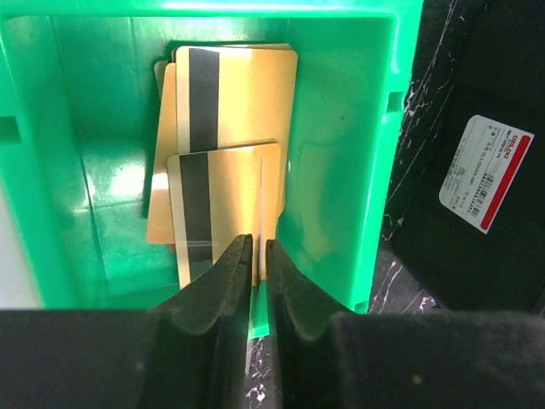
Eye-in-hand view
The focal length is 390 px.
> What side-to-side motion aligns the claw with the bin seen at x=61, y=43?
The horizontal offset in the image from the tool tip to the bin seen at x=61, y=43 is 7.3cm to the left.
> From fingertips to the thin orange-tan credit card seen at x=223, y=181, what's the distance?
Straight-line range from the fingertips to the thin orange-tan credit card seen at x=223, y=181: 4.5cm.
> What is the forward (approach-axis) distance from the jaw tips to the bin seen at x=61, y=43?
Looking down the gripper's axis, the fingertips are behind the bin seen at x=61, y=43 by 5.5cm.
